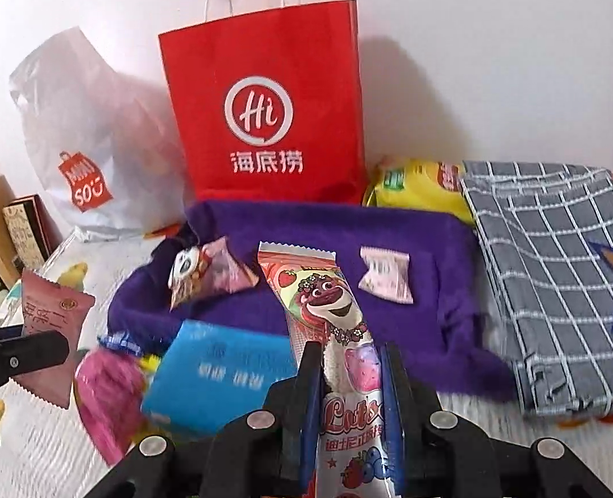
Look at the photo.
Prompt: So is the checked grey cloth @ x=574, y=275 further from the camera than 6.7 in, would you say?
Response: yes

Prompt: Which is further off, the surface at x=399, y=283 or the tall strawberry-bear packet @ x=339, y=332?
Response: Of the pair the surface at x=399, y=283 and the tall strawberry-bear packet @ x=339, y=332, the one farther out is the surface at x=399, y=283.

Prompt: Seen from the camera, which is farther off, the surface at x=54, y=325 or the surface at x=220, y=265?
Response: Between the surface at x=54, y=325 and the surface at x=220, y=265, the one lying at greater depth is the surface at x=220, y=265.

Prompt: What is the distance between the camera and the surface at x=208, y=157? Answer in inches.
Response: From where the picture was taken, the surface at x=208, y=157 is about 17.1 in away.

Prompt: For this image, determine the depth of the surface at x=580, y=109. Answer in inches.
Response: The surface at x=580, y=109 sits 15.1 in from the camera.

Prompt: Tell me the distance between the camera and the surface at x=402, y=10. Answer in inches.
Response: The z-distance from the camera to the surface at x=402, y=10 is 14.8 in.

Prompt: Does the surface at x=91, y=142 fall at a range of less than 20 in from the camera?
Response: yes

